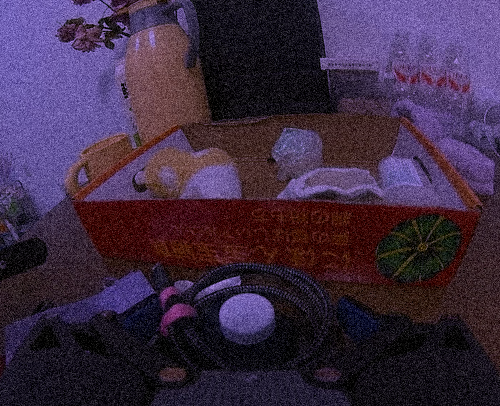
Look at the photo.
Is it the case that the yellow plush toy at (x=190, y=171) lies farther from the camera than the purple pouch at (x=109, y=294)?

yes

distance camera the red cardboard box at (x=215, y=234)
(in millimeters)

177

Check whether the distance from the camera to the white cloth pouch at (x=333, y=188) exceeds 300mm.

no

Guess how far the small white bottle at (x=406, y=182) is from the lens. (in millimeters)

156

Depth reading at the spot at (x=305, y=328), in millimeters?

140

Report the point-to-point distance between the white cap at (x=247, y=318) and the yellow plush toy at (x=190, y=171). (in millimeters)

175

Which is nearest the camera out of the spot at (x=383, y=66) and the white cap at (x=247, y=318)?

white cap at (x=247, y=318)

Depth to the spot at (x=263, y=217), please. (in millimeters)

158

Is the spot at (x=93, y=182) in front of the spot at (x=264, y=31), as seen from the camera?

yes

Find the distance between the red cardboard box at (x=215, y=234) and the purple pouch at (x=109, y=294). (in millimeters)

107

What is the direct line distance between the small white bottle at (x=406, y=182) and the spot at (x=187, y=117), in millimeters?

362

